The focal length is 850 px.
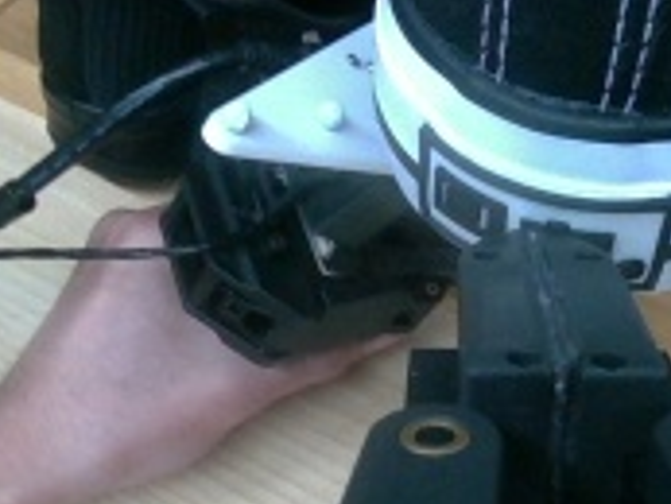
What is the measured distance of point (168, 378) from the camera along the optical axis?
0.272 metres

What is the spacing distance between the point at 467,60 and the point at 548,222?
0.029 metres

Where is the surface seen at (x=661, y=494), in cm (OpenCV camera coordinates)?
(2.7, 2.1, 6.8)

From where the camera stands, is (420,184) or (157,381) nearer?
(420,184)

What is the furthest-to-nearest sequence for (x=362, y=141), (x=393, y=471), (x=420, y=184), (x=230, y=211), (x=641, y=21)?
1. (x=230, y=211)
2. (x=362, y=141)
3. (x=420, y=184)
4. (x=641, y=21)
5. (x=393, y=471)

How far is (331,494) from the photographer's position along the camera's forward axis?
1.009 ft

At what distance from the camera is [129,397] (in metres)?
0.270

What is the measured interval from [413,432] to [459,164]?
0.219 feet

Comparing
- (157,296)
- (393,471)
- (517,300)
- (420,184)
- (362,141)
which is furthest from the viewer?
(157,296)

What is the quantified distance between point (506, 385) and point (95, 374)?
21.4 cm

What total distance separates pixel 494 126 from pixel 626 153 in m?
0.021

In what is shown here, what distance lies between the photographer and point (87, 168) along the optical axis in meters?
0.382

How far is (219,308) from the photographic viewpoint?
0.251 m

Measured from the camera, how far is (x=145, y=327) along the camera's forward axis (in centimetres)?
27.1

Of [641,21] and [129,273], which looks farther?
[129,273]

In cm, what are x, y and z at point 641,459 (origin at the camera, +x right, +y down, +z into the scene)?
(2.8, 1.9, 7.5)

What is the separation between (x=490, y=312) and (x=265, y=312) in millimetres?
161

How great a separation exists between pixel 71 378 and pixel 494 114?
18.6cm

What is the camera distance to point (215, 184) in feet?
0.820

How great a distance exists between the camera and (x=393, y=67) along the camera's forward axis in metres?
0.144

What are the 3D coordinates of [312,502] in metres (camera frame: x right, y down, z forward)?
(-0.008, 0.091, 0.307)

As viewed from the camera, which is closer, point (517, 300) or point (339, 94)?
point (517, 300)

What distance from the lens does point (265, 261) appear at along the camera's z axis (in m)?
0.244
